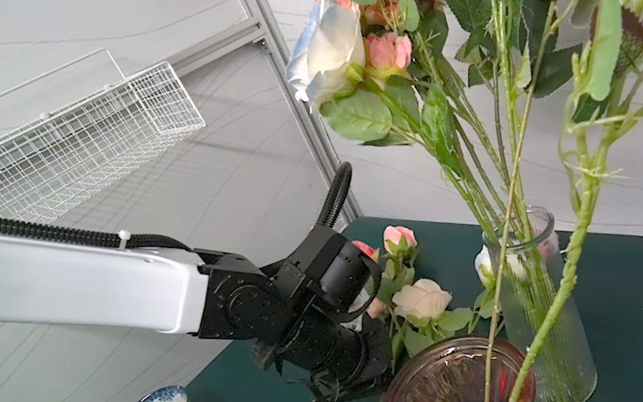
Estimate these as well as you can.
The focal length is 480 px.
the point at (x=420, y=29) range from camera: 0.411m.
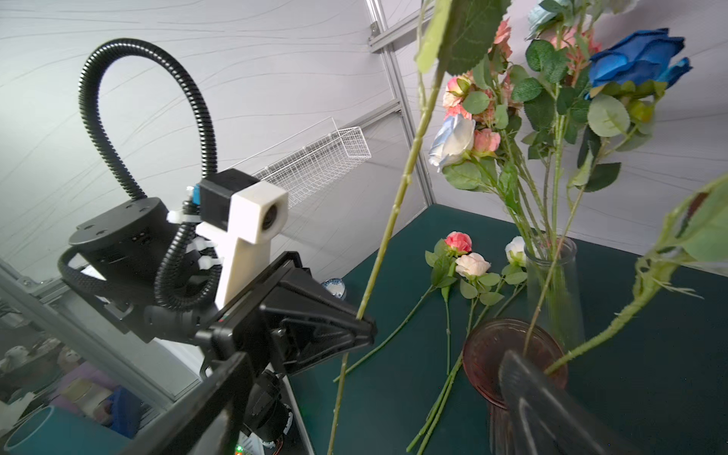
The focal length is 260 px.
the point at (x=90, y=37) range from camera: 0.552m.
